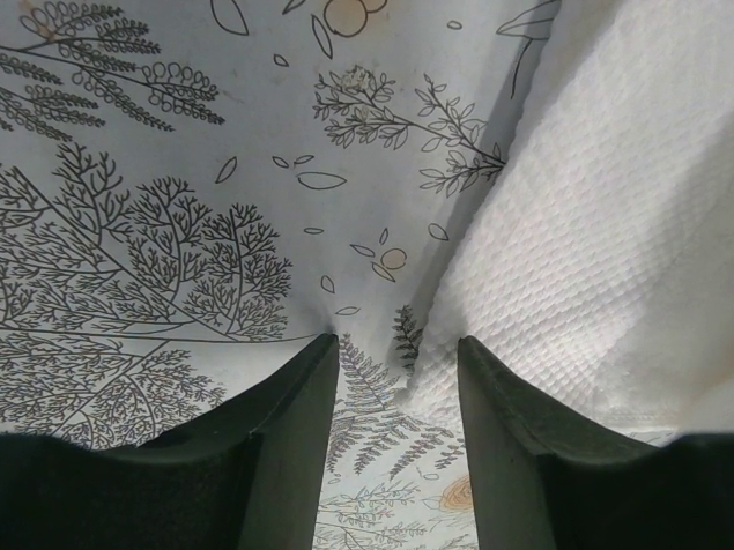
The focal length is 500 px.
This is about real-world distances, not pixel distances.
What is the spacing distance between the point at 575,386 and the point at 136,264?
0.510 feet

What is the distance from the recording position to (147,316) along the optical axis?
0.434ft

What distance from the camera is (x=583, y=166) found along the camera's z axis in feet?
0.41

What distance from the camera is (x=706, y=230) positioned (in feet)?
0.49

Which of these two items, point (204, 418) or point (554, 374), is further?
point (554, 374)

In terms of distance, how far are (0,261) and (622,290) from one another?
0.17 m

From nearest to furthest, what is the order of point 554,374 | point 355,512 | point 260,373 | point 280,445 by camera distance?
point 280,445 < point 260,373 < point 554,374 < point 355,512

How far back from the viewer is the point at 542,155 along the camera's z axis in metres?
0.12

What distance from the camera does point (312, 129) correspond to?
110 millimetres

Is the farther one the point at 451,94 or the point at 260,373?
the point at 260,373

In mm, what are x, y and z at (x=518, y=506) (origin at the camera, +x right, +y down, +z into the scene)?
(21, 33, 68)

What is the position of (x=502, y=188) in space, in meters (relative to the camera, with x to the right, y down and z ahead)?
(0.035, -0.022, 0.126)

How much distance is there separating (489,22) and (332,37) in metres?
0.03

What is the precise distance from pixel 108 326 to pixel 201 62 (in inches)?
2.85

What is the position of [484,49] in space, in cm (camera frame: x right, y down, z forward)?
(2.6, -4.9, 10.6)

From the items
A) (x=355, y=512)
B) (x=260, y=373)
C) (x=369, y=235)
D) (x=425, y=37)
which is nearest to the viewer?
(x=425, y=37)

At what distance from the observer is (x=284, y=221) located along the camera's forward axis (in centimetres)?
12.3

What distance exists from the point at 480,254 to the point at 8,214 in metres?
0.11

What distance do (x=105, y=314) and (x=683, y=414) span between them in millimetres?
219

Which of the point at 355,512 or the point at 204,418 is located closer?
the point at 204,418

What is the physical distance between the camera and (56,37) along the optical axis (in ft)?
0.30

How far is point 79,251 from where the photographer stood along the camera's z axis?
11.7cm

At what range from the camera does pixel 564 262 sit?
0.14 meters
